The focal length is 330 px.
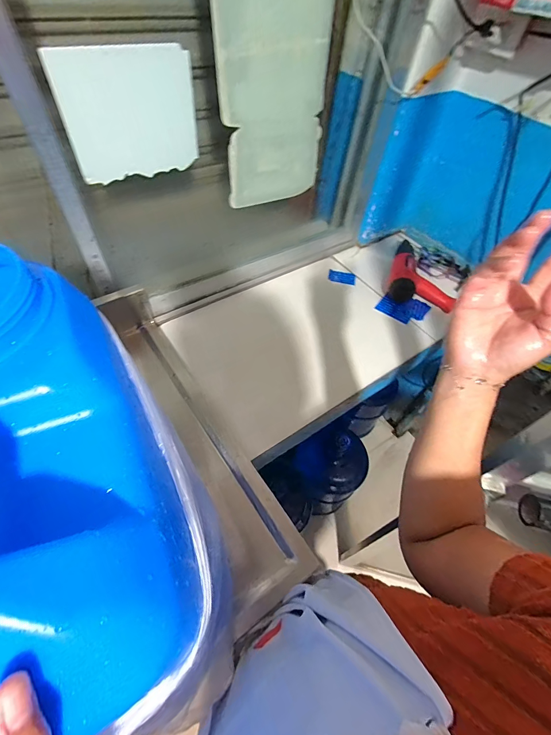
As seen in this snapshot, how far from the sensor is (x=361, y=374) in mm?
770

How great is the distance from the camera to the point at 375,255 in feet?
3.32

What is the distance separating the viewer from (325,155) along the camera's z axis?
1017 millimetres

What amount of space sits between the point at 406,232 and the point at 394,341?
0.48 metres

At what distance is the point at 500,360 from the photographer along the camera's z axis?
0.30 m

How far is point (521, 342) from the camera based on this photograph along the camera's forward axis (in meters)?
0.29

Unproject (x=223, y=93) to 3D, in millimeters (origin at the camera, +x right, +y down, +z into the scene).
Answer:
(-89, -468, 560)

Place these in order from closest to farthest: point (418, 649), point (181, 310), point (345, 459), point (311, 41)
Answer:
point (418, 649) < point (311, 41) < point (181, 310) < point (345, 459)

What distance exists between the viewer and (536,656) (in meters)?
0.19

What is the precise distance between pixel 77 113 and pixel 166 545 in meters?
0.59

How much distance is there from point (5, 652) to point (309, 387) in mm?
648

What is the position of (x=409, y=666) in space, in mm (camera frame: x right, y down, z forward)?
(89, 198, 218)

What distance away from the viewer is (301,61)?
60.4cm

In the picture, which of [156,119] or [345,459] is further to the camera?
[345,459]

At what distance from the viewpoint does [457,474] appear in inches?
13.82

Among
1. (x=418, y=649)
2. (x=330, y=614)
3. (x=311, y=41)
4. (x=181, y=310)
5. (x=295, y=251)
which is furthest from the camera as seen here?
(x=295, y=251)

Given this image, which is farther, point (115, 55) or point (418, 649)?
point (115, 55)

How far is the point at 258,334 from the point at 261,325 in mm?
25

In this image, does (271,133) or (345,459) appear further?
(345,459)

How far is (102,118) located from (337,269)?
2.222 ft

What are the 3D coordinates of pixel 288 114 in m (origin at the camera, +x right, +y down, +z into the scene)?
(0.027, -0.511, 0.664)

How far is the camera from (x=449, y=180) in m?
0.93

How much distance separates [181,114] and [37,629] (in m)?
0.68
